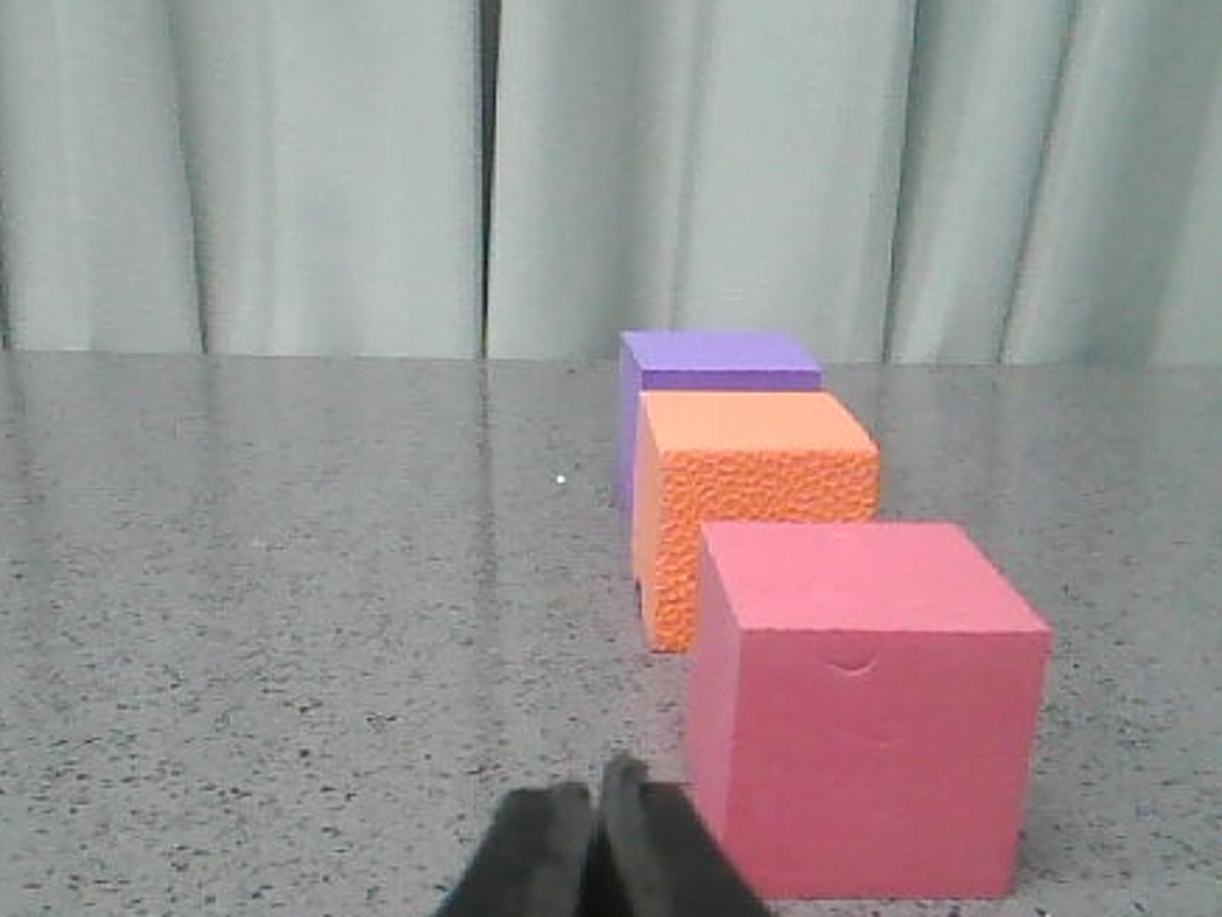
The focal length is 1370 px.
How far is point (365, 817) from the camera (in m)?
0.302
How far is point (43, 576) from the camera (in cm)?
42.8
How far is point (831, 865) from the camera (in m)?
0.276
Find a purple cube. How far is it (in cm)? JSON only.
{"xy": [660, 360], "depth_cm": 46.5}
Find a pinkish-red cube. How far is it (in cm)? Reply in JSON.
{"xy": [864, 682], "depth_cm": 26.1}
